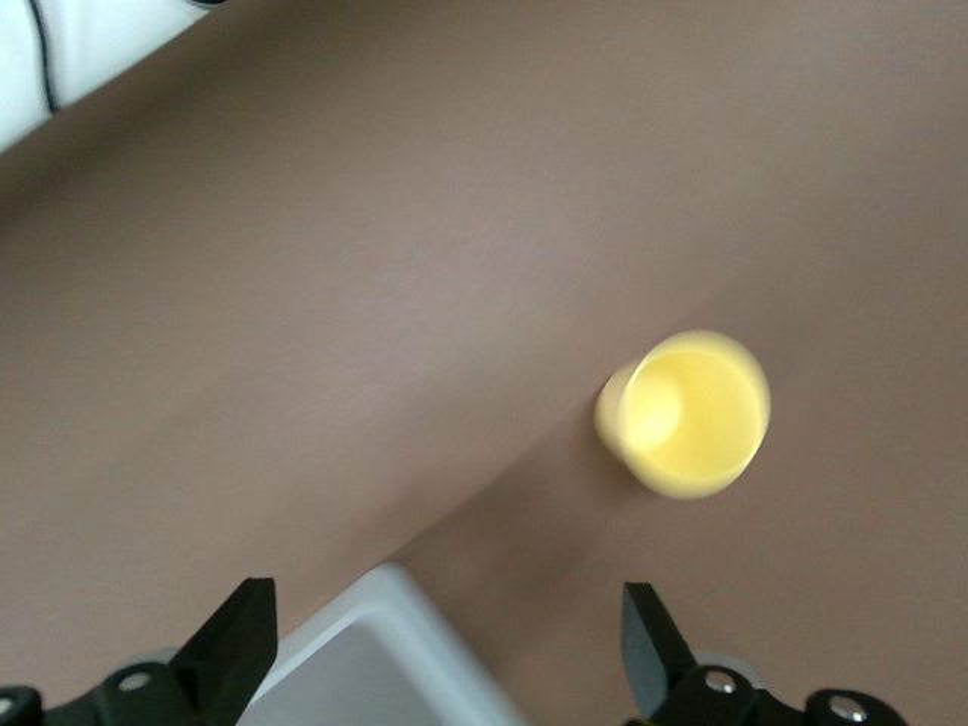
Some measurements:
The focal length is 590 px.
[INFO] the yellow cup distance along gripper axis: 212mm
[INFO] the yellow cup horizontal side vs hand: right
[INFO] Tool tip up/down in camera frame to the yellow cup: up
